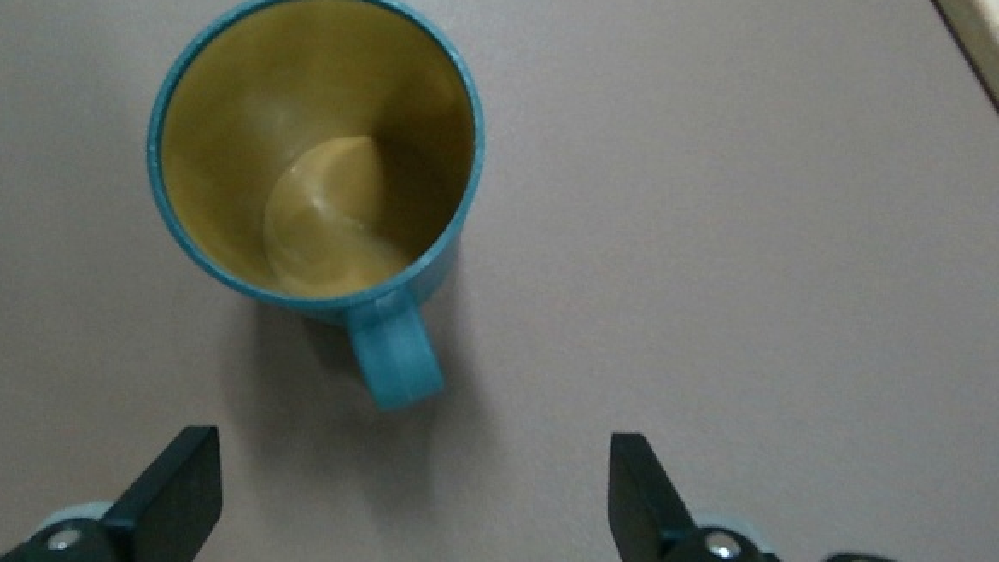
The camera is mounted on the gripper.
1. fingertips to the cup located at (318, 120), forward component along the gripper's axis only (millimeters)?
79 millimeters
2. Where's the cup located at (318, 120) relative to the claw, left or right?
Left
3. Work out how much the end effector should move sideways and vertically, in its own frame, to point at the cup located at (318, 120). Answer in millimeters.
Left 39 millimeters; up 90 millimeters
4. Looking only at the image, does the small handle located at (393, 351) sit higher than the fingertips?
Yes
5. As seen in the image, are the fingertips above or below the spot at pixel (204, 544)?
Above
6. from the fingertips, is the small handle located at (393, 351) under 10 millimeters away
No
